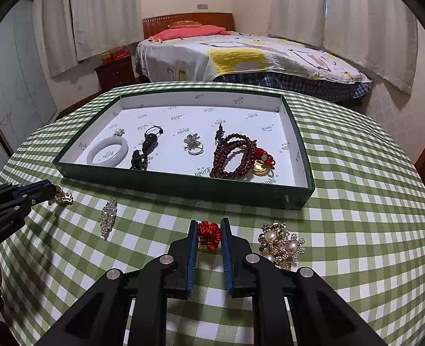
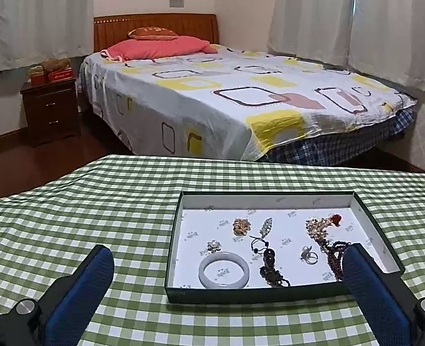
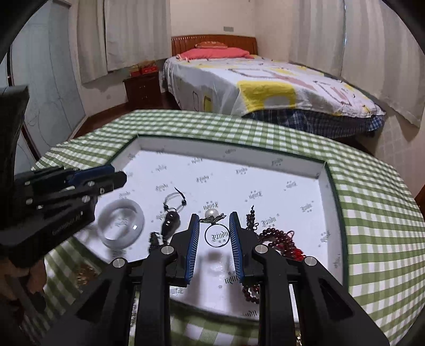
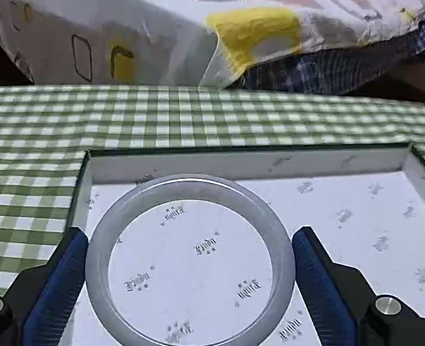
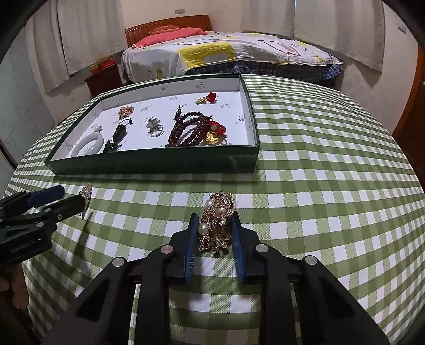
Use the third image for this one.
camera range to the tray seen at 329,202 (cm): 17.0
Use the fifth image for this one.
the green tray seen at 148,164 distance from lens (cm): 15.2
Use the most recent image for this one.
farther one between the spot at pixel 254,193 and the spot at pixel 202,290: spot at pixel 254,193
